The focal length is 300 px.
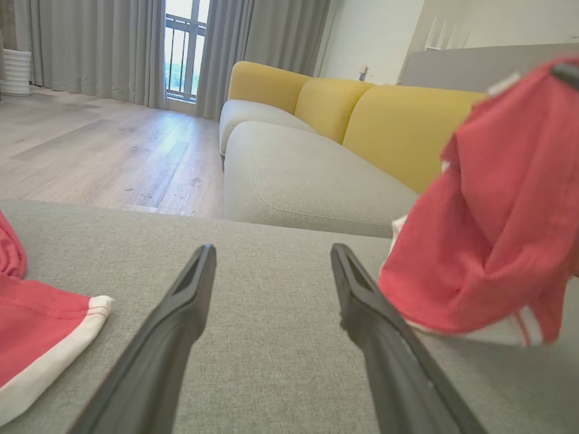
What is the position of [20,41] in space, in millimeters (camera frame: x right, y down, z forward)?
(-2517, -1662, 2568)

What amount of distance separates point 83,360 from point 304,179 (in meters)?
0.599

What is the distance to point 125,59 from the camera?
10.031ft

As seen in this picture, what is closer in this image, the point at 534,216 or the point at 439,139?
the point at 534,216

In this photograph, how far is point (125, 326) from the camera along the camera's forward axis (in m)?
0.196

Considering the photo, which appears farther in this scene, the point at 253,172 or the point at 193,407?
the point at 253,172

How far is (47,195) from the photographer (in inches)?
40.83

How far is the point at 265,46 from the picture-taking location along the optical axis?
3290mm

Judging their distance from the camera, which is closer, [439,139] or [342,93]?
[439,139]

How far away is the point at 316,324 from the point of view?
0.793 feet

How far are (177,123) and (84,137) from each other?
107.4 cm

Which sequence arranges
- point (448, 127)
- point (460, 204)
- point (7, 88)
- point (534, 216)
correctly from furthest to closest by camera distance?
point (7, 88)
point (448, 127)
point (460, 204)
point (534, 216)

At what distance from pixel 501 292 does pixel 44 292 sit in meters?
0.328

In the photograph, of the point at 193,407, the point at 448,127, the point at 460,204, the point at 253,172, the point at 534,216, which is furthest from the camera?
the point at 448,127

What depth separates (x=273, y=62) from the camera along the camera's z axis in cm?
336.5

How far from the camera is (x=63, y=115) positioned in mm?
2112

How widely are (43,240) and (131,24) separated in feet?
11.852

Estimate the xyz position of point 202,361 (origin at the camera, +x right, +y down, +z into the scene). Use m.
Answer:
(-0.057, 0.095, 0.186)

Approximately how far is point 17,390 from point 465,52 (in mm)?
1735

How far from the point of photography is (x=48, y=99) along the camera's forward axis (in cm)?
244.3

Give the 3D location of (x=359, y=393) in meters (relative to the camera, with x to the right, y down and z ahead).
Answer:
(0.047, 0.119, 0.194)

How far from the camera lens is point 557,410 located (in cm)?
22.1

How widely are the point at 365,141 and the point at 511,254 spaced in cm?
128.5
